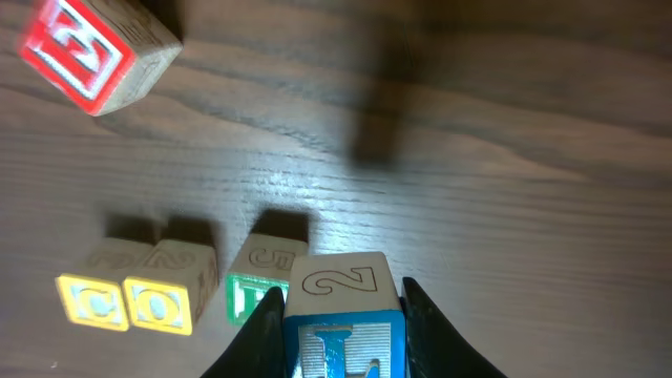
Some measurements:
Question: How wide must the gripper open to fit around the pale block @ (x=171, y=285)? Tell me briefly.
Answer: Approximately 4.1 centimeters.

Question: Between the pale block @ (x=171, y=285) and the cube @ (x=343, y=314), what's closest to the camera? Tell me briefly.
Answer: Going with the cube.

